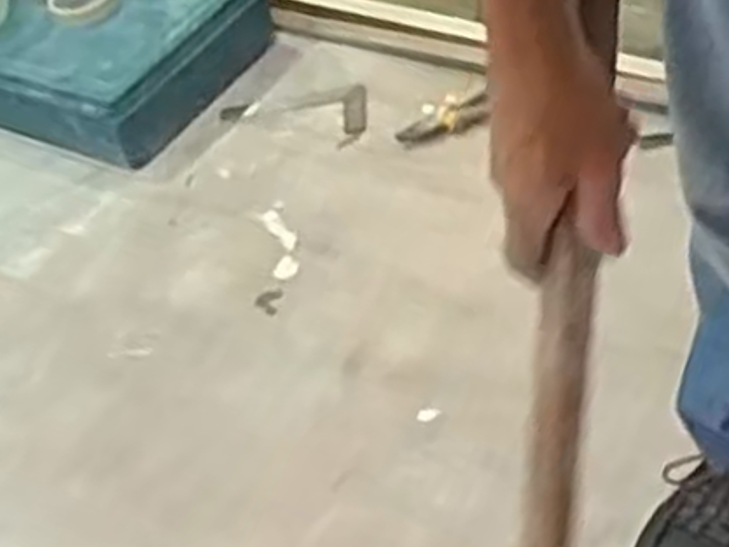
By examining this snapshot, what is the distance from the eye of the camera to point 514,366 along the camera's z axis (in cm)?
131.4

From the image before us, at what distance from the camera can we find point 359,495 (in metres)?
1.272

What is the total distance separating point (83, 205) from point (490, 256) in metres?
0.578

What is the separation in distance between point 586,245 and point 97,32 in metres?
1.260

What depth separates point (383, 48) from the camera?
187.5cm

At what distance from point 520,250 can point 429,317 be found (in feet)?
2.571

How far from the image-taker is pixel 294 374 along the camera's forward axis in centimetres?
141.2

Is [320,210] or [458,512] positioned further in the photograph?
[320,210]

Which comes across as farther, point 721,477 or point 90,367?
point 90,367

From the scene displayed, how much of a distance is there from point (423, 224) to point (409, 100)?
269 millimetres

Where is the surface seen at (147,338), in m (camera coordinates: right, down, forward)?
(-0.256, 0.076, 1.487)

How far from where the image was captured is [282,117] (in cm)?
176.1

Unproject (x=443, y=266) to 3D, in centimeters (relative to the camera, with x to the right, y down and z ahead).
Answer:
(9.3, -0.8, 144.8)

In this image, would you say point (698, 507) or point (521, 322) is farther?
point (521, 322)

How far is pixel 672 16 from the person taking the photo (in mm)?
735

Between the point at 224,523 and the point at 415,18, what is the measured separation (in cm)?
104.0

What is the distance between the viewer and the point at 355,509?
126.4 centimetres

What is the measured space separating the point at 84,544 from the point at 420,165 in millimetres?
632

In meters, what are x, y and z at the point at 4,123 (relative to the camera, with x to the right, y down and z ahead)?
(-0.517, -0.217, 1.823)

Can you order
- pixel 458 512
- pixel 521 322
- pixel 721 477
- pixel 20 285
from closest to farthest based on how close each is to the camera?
pixel 721 477
pixel 458 512
pixel 521 322
pixel 20 285

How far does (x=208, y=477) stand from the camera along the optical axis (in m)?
1.334

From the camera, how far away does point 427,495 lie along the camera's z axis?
1.245 metres

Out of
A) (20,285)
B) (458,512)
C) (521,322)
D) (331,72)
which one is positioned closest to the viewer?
(458,512)
